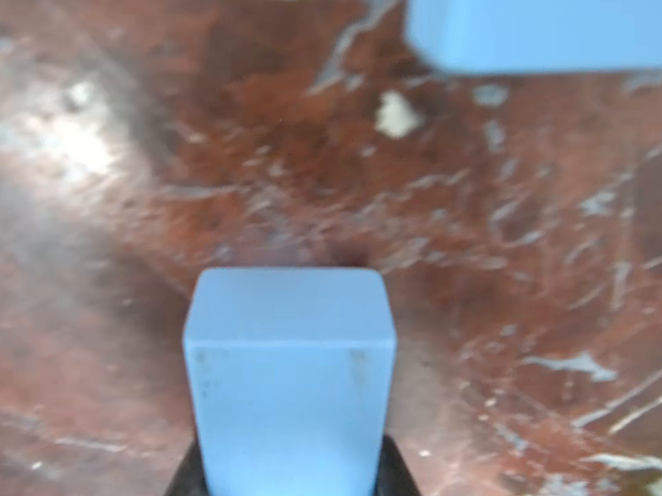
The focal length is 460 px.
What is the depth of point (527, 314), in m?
0.08
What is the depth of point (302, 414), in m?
0.07
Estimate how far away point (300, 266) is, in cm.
7.4
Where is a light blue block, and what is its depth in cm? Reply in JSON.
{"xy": [289, 335], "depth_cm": 6.0}
